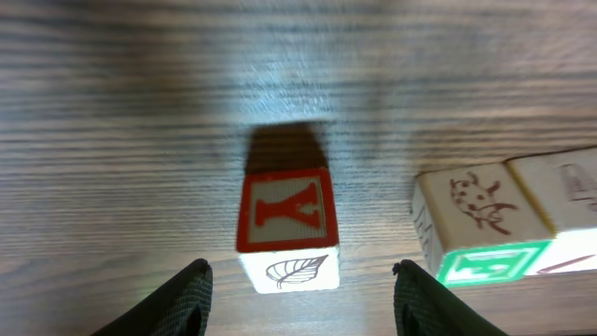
Q1. A person stands across from the camera looking straight at it. To that person, is the pale picture block seen at (483, 233) on the right or left side of the cream hammer-picture cube seen at (286, 238)?
A1. left

Q2. Would the pale picture block seen at (483, 233) survive a crop that discards everything to the left of the gripper?
A2. yes

